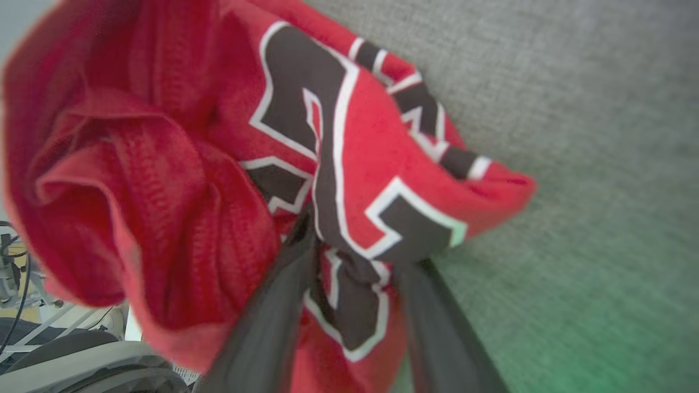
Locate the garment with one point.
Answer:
[164,179]

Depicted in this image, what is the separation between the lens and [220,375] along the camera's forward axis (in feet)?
0.174
